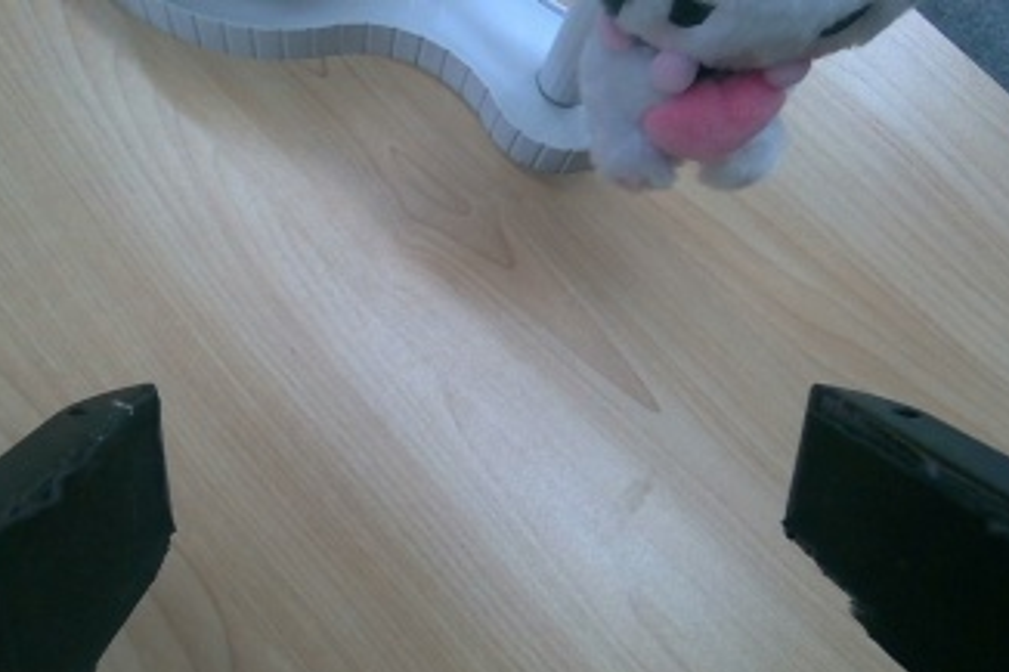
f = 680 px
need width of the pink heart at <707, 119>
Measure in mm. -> 19 mm
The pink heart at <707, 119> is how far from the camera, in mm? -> 166 mm
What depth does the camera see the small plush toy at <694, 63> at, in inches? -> 6.3 in
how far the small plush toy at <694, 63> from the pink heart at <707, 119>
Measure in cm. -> 1.4 cm
